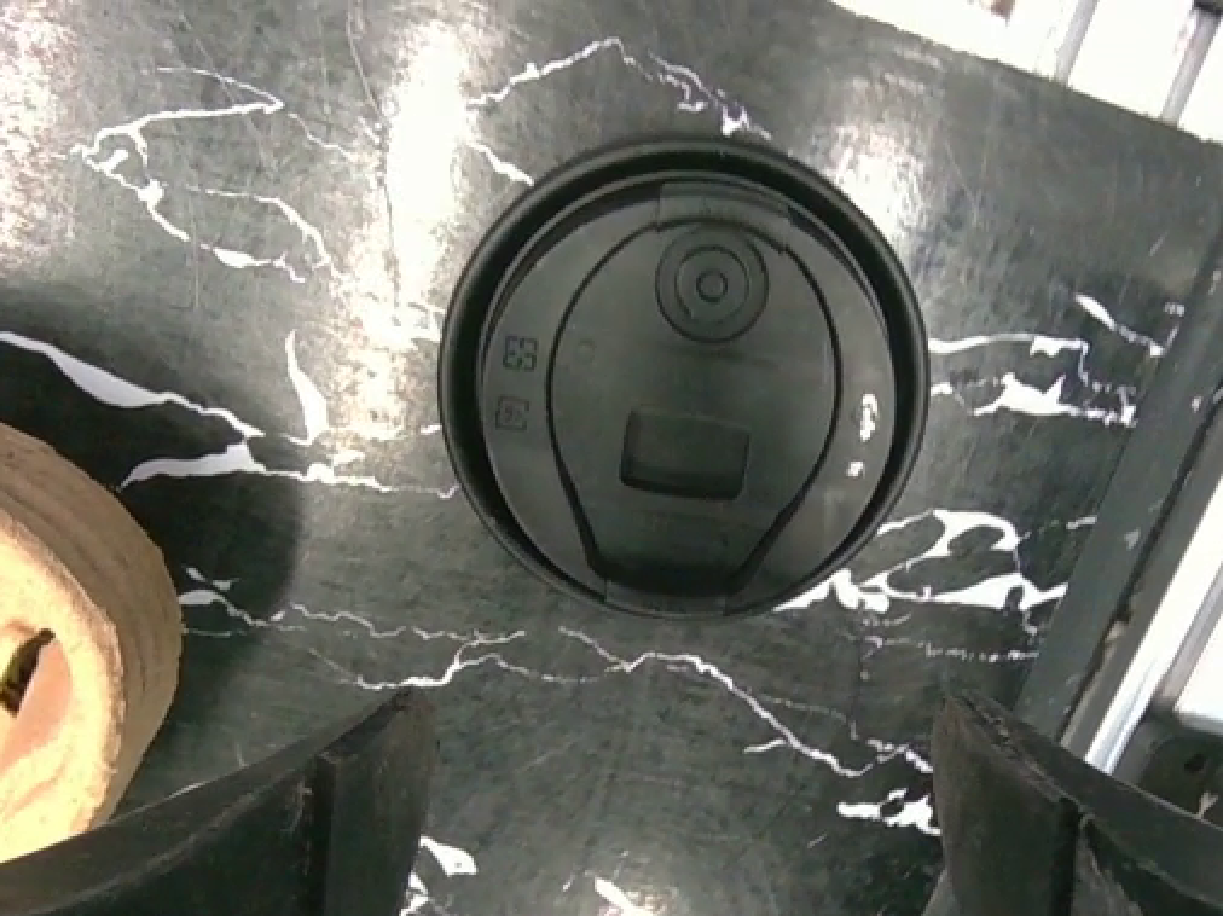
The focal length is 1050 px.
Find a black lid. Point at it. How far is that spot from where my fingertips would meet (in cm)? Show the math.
Where the fingertips would meet: at (676, 715), depth ≈ 14.9 cm
Black lid: at (685, 375), depth ≈ 17.6 cm
Forward = object depth − fingertip depth = 17.6 − 14.9 = 2.7 cm
Right of the fingertips ≈ 0.0 cm
Down from the fingertips ≈ -5.4 cm
Distance = √(forward² + right² + down²) = √(2.7² + 0.0² + (-5.4)²) = 6.0 cm
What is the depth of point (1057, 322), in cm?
24.3
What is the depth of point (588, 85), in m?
0.213
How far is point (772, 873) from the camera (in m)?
0.289
